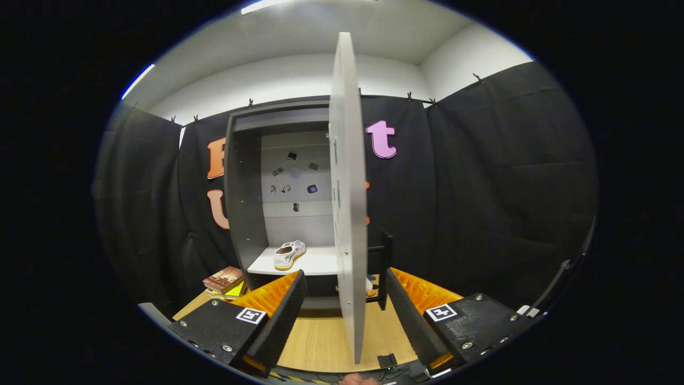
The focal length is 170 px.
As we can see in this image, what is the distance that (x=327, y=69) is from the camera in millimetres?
1137

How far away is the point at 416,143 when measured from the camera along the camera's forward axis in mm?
987

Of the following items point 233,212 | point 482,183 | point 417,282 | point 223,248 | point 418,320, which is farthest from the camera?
point 223,248

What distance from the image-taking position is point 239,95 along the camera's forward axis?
1048mm

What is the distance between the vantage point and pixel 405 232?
3.323 feet

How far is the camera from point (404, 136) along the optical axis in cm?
98.4

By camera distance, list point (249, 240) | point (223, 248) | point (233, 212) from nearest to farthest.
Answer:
point (233, 212), point (249, 240), point (223, 248)

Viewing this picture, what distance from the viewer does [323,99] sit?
94.4 cm

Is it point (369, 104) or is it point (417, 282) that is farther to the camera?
point (369, 104)

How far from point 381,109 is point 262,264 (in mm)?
1158

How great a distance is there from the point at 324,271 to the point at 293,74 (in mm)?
1691

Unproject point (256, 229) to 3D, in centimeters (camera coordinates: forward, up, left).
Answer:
(65.8, -14.6, 38.0)

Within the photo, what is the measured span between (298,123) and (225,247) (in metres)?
1.014

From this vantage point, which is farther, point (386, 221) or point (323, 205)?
point (386, 221)

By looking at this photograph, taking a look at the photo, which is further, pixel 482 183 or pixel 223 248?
pixel 223 248

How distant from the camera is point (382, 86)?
118.2 cm

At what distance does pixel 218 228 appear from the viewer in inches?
36.28

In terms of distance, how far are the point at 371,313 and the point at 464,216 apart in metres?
0.774

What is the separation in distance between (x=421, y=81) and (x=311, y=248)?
1882 millimetres

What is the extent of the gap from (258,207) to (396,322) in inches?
32.82

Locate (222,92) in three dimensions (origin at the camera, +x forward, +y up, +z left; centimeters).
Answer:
(101.4, 117.3, 118.4)

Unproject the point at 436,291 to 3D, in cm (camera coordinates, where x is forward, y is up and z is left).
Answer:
(9.0, -7.0, -6.0)

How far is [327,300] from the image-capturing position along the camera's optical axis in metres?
0.587
